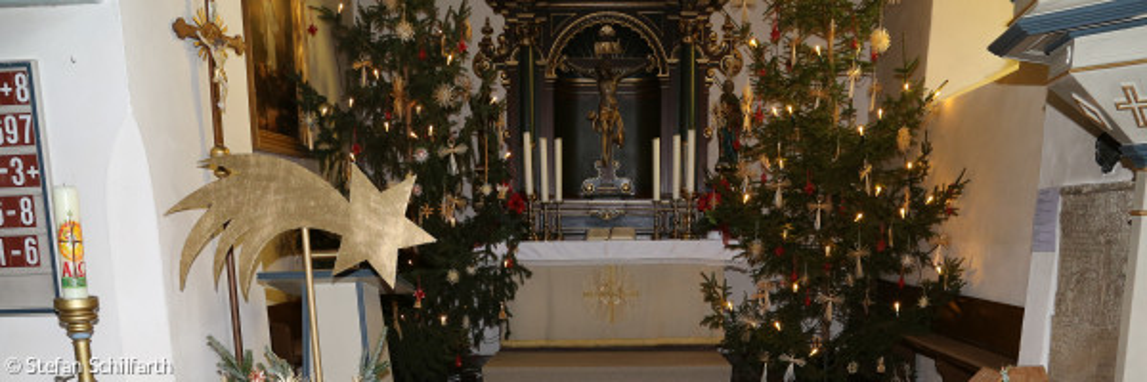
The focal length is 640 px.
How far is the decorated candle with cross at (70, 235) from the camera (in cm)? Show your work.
Edges: (64, 185), (74, 298)
True size ≈ 27.2 cm
Apparent size = √((74 - 64)² + (298 - 185)²) = 113 px
Distance = focal length × true size / apparent size = 640 × 27.2 / 113 = 154.1 cm
